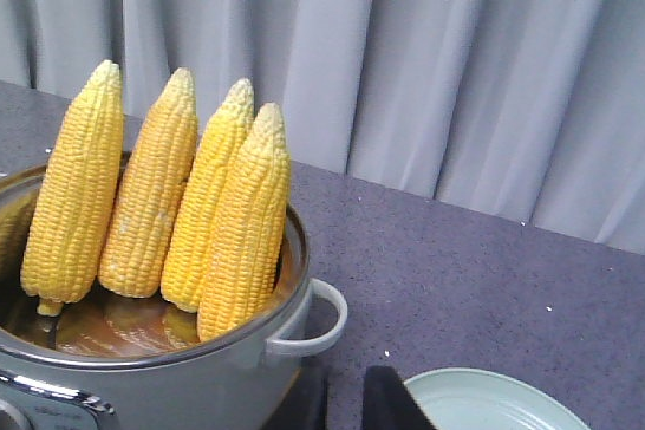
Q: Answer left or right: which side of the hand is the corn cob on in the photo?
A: left
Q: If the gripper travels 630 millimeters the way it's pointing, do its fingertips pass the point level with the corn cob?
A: Yep.
